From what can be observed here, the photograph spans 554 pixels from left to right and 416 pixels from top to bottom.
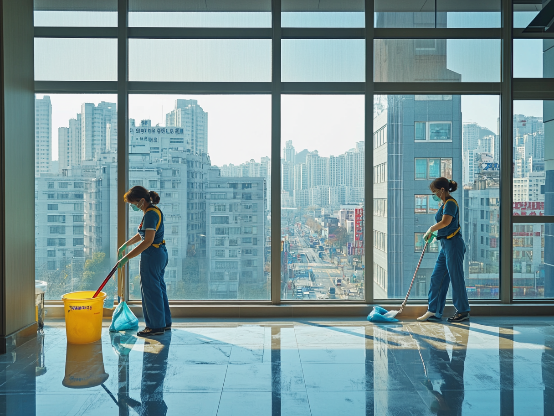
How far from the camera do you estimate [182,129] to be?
4468mm

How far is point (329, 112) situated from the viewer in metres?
4.52

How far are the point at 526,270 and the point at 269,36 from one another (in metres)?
3.67

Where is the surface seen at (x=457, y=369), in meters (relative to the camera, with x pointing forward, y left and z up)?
(2.92, -1.22, -1.09)

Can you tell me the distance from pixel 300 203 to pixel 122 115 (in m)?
2.03

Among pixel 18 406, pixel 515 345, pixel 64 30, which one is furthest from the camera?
pixel 64 30

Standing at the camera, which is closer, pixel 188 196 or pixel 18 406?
pixel 18 406

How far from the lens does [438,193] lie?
4.20m

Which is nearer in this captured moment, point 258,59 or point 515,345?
point 515,345

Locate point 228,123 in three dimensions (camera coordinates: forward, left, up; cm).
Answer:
(450, 51, 88)

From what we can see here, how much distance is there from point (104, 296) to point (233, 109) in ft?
7.25

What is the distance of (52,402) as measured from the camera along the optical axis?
2434 mm

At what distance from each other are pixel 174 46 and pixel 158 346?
2.95 meters

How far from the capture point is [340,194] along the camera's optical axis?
454 cm

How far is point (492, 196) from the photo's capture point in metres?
4.58

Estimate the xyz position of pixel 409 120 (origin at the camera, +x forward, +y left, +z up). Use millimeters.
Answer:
(4521, -1392, 915)

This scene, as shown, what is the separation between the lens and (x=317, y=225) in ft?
14.9

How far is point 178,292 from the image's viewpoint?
447cm

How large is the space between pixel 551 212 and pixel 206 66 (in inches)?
156

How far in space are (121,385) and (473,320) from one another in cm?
328

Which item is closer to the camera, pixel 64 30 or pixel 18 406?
pixel 18 406

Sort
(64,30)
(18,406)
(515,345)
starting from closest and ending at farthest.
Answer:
(18,406), (515,345), (64,30)

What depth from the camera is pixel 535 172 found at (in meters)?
4.62
